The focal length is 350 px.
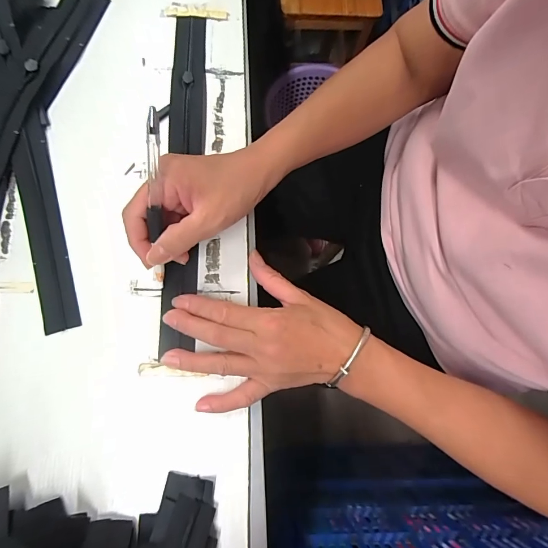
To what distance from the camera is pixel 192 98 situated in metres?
0.352

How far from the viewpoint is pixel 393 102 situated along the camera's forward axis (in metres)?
0.355

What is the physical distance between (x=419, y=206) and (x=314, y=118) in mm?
135

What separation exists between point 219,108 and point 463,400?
0.352m

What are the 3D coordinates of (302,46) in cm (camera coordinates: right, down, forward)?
(9.0, -75.4, 117.8)

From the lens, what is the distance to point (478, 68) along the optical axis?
9.71 inches

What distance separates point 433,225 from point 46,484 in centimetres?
39.1

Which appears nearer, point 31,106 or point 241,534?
point 241,534

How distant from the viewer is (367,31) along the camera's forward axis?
835 millimetres

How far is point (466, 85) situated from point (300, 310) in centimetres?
20.6

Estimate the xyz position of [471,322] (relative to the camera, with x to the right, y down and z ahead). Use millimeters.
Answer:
(177, 44, 326)

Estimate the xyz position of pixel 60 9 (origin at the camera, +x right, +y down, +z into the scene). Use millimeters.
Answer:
(-219, -270, 353)

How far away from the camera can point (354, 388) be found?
303 mm

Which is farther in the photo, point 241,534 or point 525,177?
point 241,534

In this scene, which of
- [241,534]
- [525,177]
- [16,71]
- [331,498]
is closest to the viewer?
[525,177]

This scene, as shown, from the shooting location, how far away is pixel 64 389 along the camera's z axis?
0.945 ft

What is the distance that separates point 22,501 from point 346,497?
56.8cm

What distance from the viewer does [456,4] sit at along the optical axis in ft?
0.881

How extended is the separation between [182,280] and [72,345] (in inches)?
4.24

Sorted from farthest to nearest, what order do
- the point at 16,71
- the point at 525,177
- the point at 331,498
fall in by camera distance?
the point at 331,498 → the point at 16,71 → the point at 525,177

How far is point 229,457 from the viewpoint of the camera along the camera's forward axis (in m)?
0.293

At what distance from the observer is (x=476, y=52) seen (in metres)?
0.245
